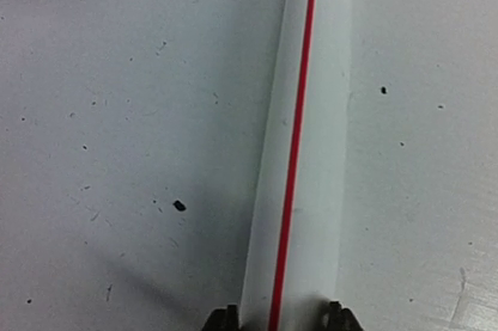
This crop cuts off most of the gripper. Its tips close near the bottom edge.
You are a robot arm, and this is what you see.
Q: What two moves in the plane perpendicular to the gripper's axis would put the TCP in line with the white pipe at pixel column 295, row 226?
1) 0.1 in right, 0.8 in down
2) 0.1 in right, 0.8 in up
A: 2
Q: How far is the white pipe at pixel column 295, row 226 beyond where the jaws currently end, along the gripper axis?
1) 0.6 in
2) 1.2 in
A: 1
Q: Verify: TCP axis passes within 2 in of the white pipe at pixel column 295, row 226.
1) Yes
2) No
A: 1
